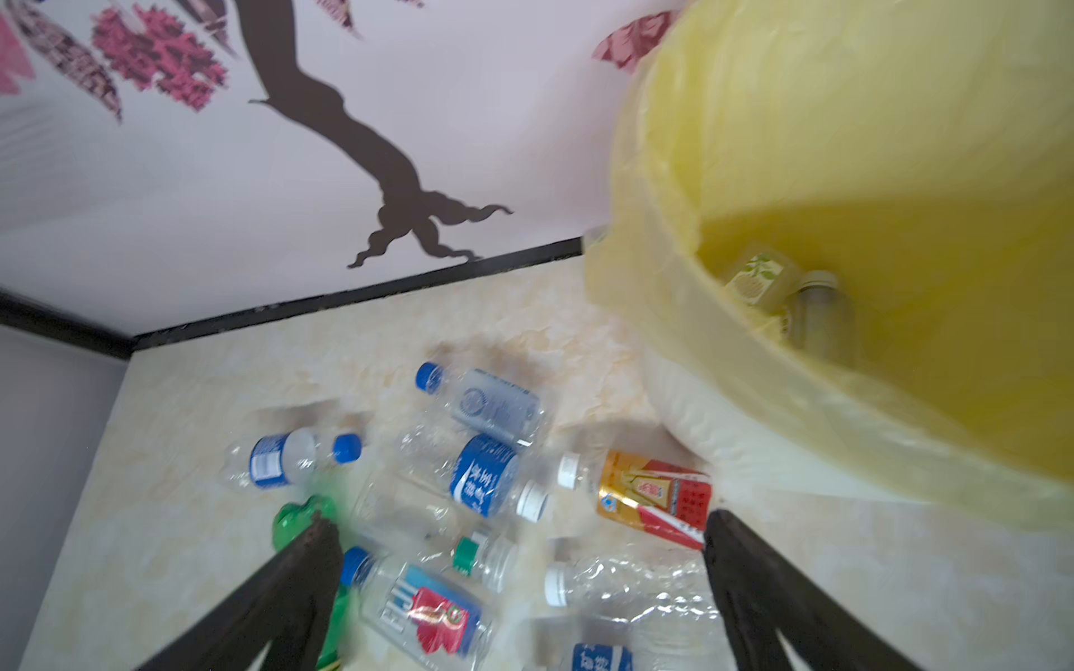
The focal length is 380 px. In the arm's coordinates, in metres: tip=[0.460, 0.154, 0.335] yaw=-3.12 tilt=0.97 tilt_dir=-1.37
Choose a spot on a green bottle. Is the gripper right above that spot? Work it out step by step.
Green bottle: pixel (292, 520)
Spot straight below the gripper: (602, 527)
Offset right in the image ≈ -0.314 m
Offset up in the image ≈ 0.010 m
Image right, in the arm's axes = (cos(yaw), sin(yaw)) = (cos(-3.12), sin(-3.12)) = (-1.000, -0.022)
Image up, in the arm's axes = (-sin(yaw), cos(yaw)) = (0.022, -1.000)
Move = offset right × image right + offset up × image up = -0.314 × (-1.000, -0.022) + 0.010 × (0.022, -1.000) = (0.314, -0.003) m
Target = tip + move = (0.460, 0.154) + (0.314, -0.003) = (0.774, 0.151) m
Distance to move = √(0.314² + (-0.003)²) = 0.314 m
Lined up (within 0.02 m)? 0.314 ≥ 0.02, so no
